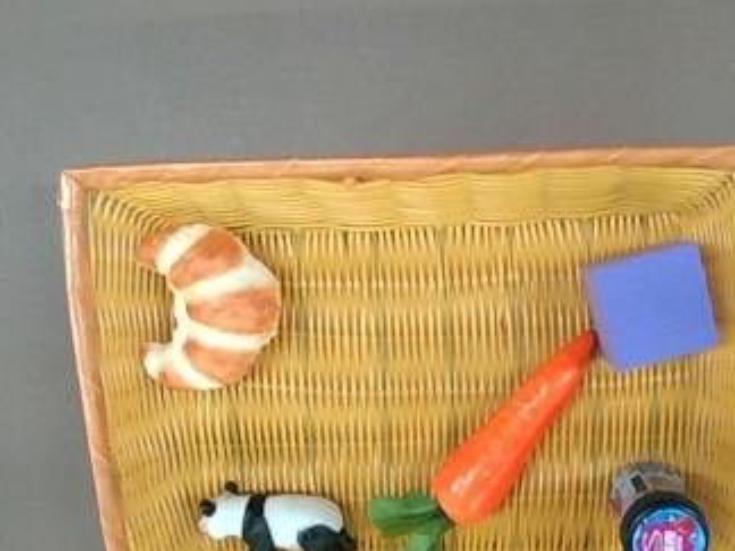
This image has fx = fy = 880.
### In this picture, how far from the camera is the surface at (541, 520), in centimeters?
approx. 55.0 centimeters

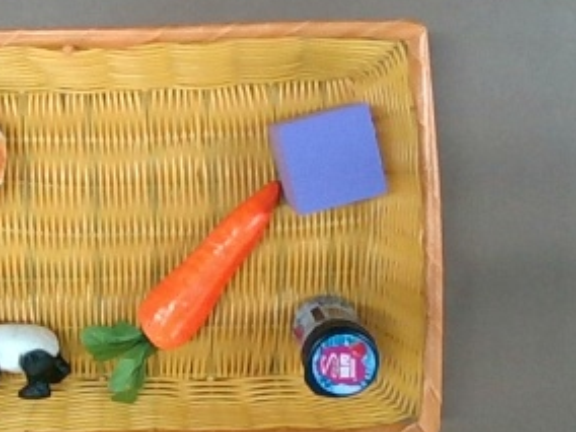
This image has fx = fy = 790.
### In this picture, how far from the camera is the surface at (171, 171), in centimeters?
approx. 56.7 centimeters

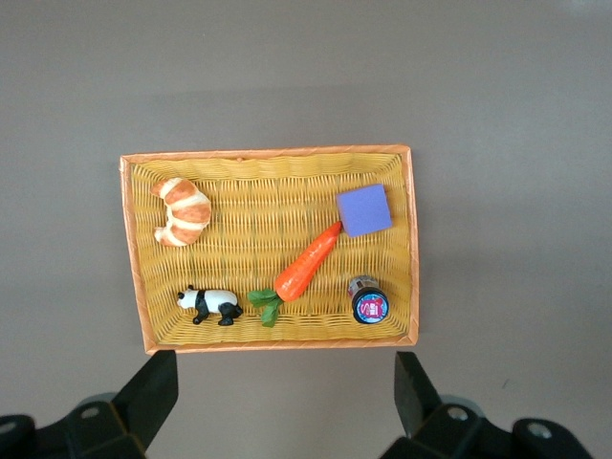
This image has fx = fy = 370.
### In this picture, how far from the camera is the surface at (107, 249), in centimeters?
approx. 57.6 centimeters

